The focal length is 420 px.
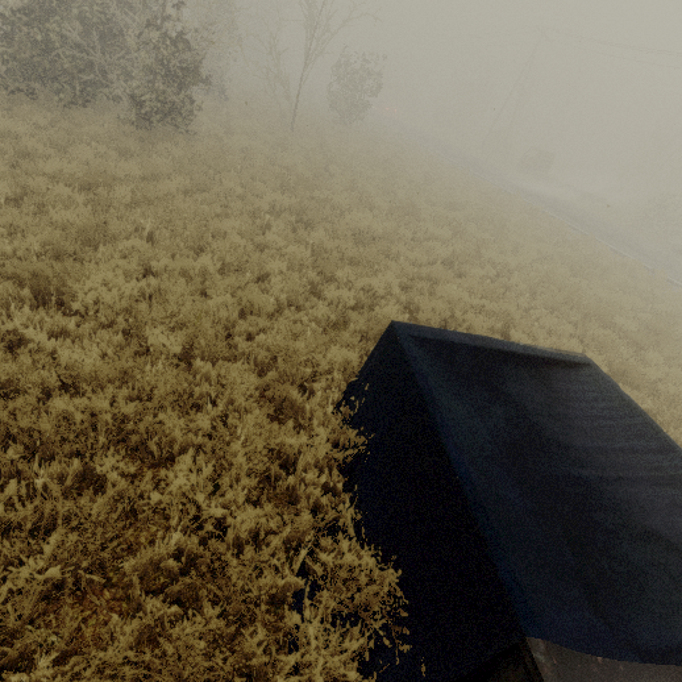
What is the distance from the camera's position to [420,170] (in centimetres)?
2165

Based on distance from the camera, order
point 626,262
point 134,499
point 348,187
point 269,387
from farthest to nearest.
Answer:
1. point 626,262
2. point 348,187
3. point 269,387
4. point 134,499

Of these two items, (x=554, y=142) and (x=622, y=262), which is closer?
(x=622, y=262)

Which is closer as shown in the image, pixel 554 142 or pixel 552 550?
pixel 552 550

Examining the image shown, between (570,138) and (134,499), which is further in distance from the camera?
(570,138)

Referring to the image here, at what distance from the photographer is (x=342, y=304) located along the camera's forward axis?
7.44m

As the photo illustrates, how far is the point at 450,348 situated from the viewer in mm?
4773

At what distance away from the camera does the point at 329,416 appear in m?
5.06

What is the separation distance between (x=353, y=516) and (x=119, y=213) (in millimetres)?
7027

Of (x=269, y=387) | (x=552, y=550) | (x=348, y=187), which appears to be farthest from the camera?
(x=348, y=187)

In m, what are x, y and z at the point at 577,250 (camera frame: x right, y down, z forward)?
(8.56, -3.29, 14.83)

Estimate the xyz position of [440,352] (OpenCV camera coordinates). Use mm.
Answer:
(1125, 116, 4713)

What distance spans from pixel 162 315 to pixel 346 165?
13.5m

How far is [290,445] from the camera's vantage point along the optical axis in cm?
466

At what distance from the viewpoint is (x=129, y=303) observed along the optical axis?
5.48 metres

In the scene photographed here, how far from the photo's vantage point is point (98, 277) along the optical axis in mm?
5441

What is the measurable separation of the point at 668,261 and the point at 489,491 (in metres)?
22.7

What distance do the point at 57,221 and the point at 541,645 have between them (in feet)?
26.4

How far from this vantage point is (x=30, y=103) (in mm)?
11710

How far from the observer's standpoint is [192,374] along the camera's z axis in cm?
522

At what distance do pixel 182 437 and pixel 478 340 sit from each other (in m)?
3.45

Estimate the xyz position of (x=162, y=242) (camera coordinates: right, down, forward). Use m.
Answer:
(-3.16, -1.76, 7.53)
